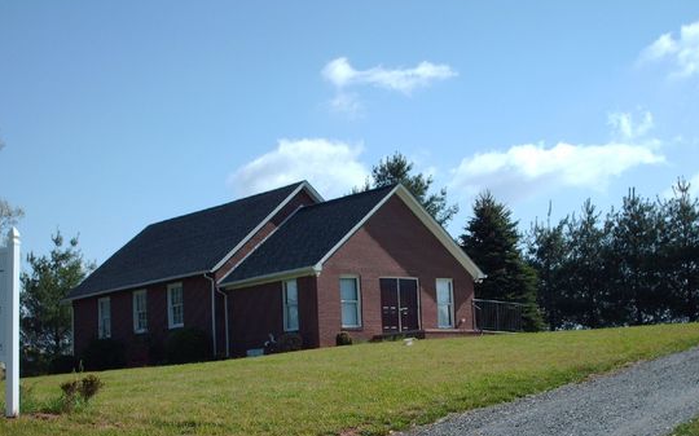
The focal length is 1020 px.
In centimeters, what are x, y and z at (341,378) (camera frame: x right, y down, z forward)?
(-15, 288, 1834)

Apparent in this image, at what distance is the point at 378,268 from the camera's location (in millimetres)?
32768

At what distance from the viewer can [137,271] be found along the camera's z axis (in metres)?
38.8

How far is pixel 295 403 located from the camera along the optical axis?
1545 centimetres

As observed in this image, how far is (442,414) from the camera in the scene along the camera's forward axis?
586 inches

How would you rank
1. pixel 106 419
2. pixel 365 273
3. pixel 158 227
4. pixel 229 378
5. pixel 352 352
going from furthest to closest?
pixel 158 227 > pixel 365 273 > pixel 352 352 > pixel 229 378 > pixel 106 419

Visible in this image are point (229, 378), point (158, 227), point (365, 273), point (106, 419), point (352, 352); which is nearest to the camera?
point (106, 419)

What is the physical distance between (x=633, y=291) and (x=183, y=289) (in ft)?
81.9

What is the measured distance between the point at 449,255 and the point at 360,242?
434cm

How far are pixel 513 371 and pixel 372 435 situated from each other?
554 centimetres

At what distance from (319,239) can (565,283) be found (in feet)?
79.7

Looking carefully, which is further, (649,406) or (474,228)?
(474,228)

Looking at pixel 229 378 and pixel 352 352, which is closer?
pixel 229 378

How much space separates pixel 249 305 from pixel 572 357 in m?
14.8

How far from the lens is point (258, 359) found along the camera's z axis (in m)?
24.8

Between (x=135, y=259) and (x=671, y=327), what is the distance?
871 inches

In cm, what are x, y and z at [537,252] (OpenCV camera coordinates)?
(1026, 191, 5570)

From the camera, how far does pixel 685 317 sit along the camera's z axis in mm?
48734

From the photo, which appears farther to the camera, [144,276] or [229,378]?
[144,276]

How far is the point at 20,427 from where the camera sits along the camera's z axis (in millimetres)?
13036

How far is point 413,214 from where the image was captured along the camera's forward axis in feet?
113

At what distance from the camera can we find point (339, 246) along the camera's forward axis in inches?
1243

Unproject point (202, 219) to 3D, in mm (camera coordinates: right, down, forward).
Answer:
(-5815, 52, 40473)
